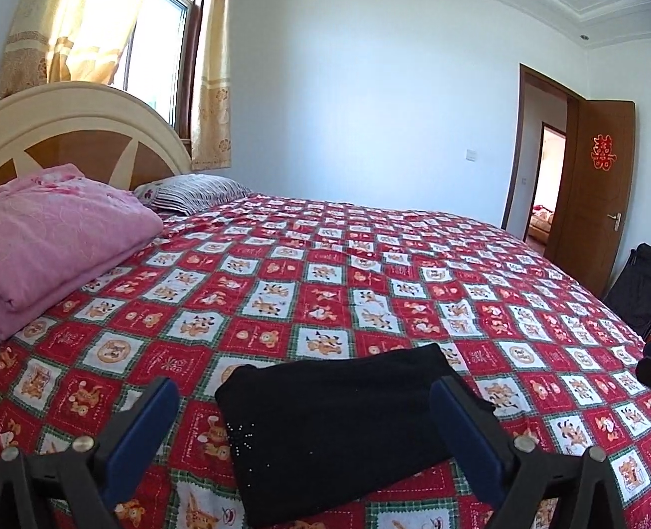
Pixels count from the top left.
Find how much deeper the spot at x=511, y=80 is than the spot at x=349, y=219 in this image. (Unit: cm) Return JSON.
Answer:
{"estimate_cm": 73.4}
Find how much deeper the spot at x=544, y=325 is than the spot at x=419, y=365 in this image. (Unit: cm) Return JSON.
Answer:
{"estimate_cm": 22.3}
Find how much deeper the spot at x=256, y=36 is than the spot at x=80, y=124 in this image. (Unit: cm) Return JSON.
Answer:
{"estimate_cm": 120.0}
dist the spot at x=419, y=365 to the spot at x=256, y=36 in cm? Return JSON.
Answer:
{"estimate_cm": 261.6}
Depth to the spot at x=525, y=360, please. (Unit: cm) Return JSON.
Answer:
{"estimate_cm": 43.2}
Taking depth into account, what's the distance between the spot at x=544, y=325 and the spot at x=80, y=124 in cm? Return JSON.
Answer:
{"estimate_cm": 149.8}
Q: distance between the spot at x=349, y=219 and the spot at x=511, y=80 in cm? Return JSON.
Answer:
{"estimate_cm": 226.0}
